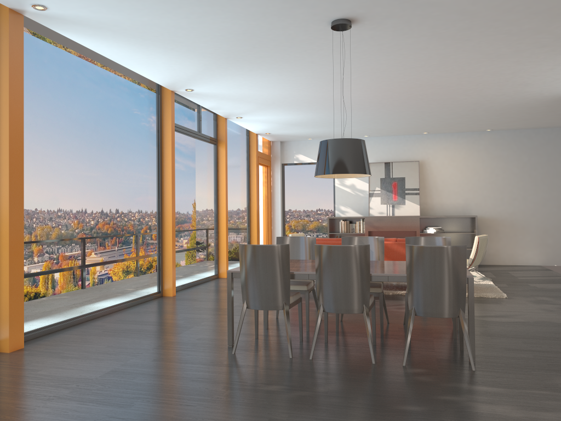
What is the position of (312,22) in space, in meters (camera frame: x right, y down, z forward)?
(0.32, -1.84, 4.88)

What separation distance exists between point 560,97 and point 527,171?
3363 millimetres

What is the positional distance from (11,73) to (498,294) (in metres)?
6.70

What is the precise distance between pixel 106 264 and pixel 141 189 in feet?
4.24

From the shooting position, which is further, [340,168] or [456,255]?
[340,168]

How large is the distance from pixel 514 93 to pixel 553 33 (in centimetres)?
276

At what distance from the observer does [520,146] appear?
444 inches

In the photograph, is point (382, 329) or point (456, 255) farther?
point (382, 329)

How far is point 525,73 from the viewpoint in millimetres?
6746

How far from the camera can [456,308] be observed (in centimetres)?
389

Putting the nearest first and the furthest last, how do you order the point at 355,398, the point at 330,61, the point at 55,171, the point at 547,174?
1. the point at 355,398
2. the point at 55,171
3. the point at 330,61
4. the point at 547,174

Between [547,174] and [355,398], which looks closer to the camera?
[355,398]

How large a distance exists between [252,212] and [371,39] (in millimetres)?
6638

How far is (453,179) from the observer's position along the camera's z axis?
38.2 feet

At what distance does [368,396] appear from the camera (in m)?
3.25

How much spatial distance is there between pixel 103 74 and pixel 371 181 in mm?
7406

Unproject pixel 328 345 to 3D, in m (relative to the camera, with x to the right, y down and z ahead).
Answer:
(0.45, 1.30, 4.53)

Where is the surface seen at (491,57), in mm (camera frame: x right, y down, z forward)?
(2626, -1844, 6041)

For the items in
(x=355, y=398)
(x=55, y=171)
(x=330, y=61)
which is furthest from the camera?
(x=330, y=61)

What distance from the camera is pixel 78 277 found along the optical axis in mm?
5617

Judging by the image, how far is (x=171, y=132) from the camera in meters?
7.43

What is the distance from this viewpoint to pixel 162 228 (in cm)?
744

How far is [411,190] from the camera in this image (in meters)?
11.6
